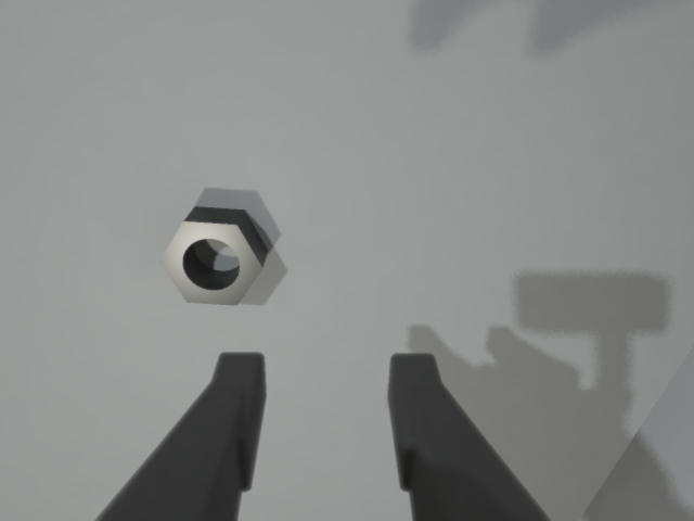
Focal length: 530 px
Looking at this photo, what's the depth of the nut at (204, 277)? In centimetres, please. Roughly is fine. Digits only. 24
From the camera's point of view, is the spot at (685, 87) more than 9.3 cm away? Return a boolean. True
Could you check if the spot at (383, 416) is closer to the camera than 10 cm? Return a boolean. False
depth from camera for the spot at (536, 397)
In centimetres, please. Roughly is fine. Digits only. 28
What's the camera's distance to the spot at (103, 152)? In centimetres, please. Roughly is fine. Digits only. 23
